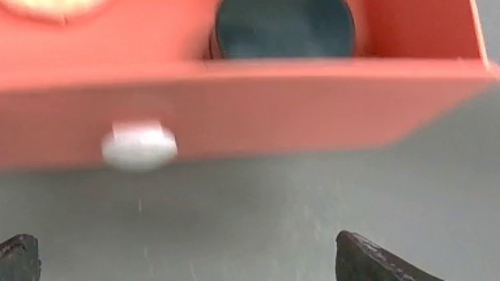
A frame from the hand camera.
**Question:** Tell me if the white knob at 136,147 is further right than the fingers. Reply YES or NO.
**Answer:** NO

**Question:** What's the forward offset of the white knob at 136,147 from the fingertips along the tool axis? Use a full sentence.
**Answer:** For the fingertips to be even with the white knob at 136,147, the arm must advance 1.7 centimetres.

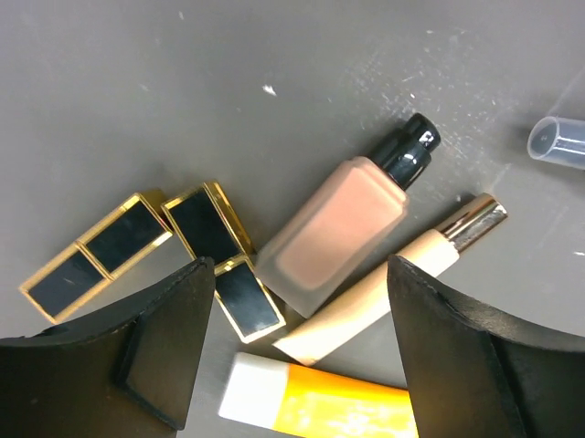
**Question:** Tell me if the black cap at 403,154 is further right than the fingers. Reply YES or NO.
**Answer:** YES

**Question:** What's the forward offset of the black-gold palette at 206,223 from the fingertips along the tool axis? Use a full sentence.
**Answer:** For the fingertips to be even with the black-gold palette at 206,223, the arm must advance 1.8 centimetres.

